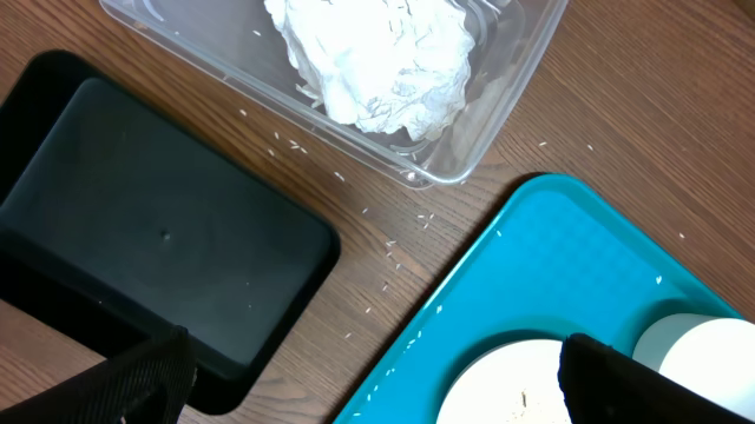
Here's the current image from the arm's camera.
Is the tray located at (562, 272) at a distance of less than 10cm from the tips of the gripper fingers? True or false?

False.

